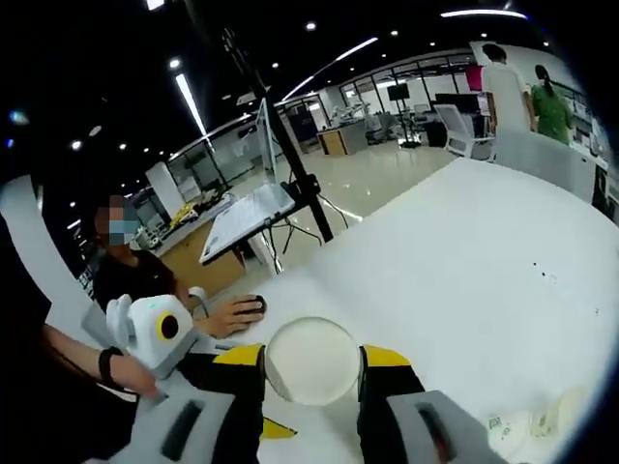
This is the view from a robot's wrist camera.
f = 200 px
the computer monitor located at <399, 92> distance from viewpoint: 2644 mm
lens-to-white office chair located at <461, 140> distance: 1281 mm
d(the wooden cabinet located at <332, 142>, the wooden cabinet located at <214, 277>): 4076 mm
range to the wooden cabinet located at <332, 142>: 4360 mm
